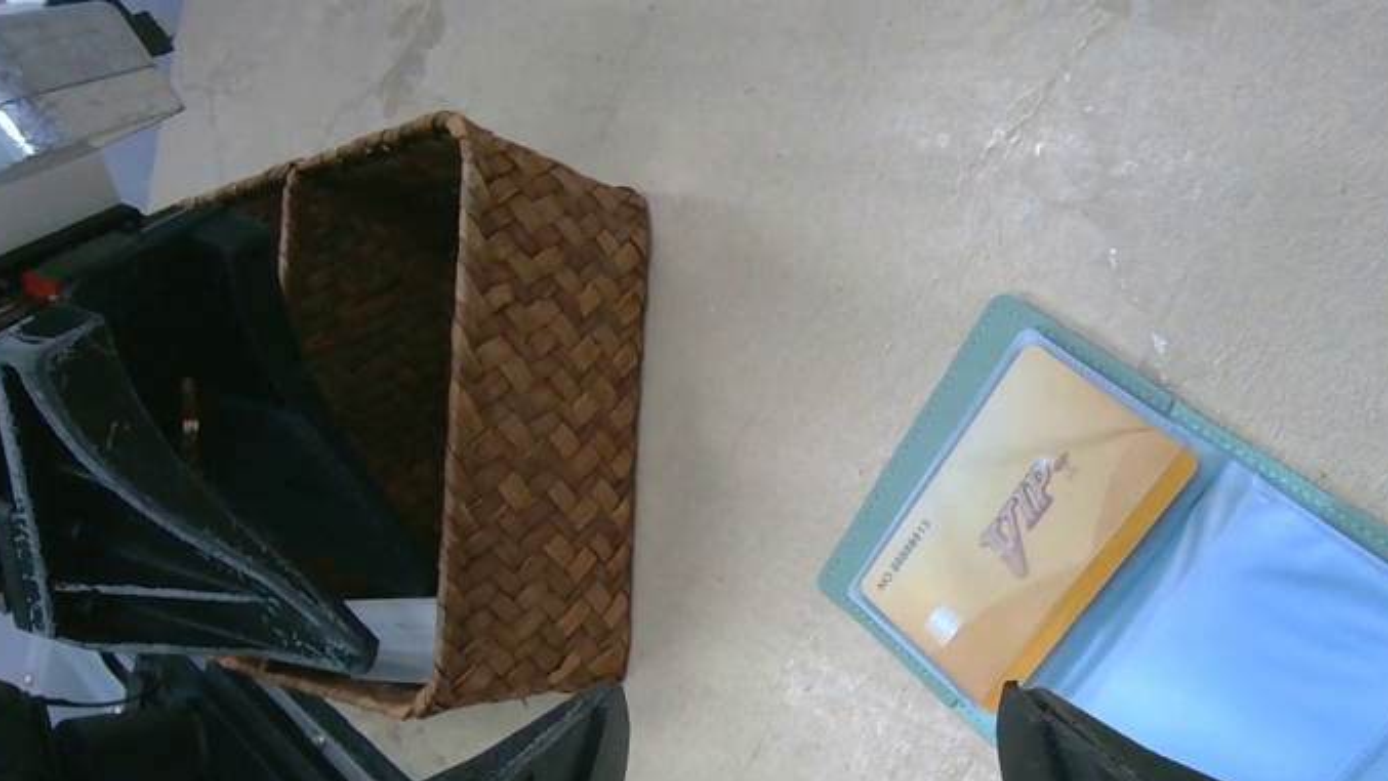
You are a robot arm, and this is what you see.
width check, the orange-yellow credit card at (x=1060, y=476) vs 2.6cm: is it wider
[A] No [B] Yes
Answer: B
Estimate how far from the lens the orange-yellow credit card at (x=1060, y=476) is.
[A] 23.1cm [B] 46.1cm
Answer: A
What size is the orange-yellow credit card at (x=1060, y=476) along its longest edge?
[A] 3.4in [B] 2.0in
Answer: A
